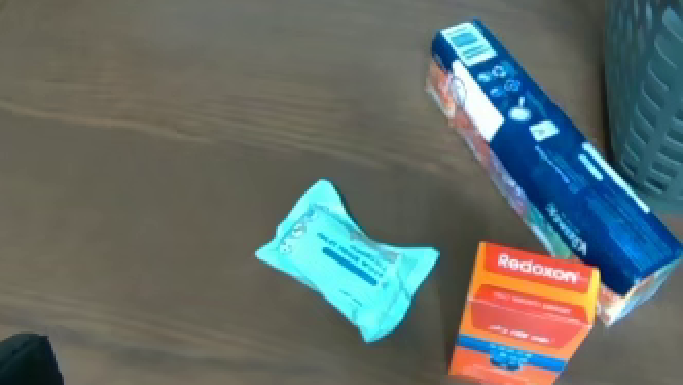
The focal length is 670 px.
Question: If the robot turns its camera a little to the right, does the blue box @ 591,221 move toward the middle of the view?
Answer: yes

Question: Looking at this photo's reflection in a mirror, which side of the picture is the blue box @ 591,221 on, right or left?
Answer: left

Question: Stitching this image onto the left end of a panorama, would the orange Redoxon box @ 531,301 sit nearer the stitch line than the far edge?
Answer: yes

